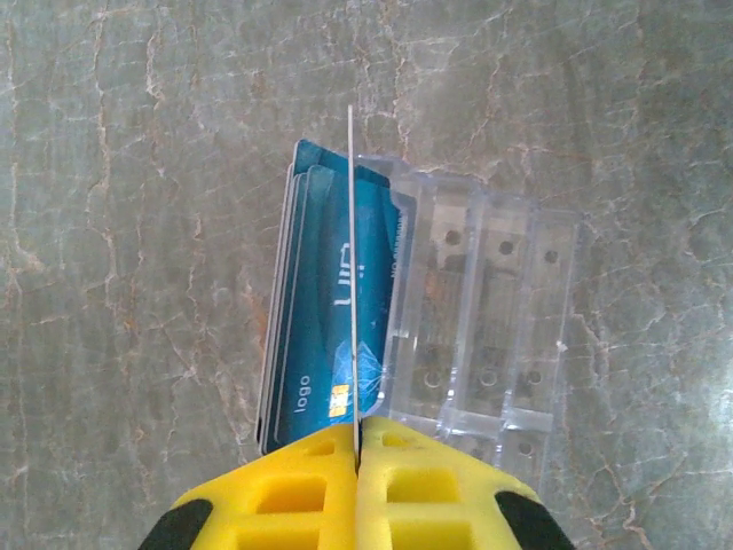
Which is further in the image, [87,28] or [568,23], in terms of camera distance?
[87,28]

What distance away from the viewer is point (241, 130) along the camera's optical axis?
0.866 ft

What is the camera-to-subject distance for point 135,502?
276 mm

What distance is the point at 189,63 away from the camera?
27.2 centimetres

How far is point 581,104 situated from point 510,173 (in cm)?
4.8

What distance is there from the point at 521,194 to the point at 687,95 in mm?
89

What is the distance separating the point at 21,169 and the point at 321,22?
0.726 ft

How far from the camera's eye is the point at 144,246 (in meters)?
0.28

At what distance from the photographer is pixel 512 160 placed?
0.759ft

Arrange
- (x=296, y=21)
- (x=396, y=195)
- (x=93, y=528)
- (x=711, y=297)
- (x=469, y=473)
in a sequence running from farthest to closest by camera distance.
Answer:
(x=93, y=528)
(x=296, y=21)
(x=711, y=297)
(x=396, y=195)
(x=469, y=473)

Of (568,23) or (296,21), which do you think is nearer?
(568,23)

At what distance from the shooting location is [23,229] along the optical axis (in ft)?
0.97

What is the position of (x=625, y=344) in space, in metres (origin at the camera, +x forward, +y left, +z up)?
(0.219, -0.130, -0.033)

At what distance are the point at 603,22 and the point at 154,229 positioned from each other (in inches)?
10.71

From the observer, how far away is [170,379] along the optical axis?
272 millimetres

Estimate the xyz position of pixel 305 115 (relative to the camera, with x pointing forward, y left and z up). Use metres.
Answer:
(0.255, 0.032, 0.091)

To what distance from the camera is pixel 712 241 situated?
21.2 cm
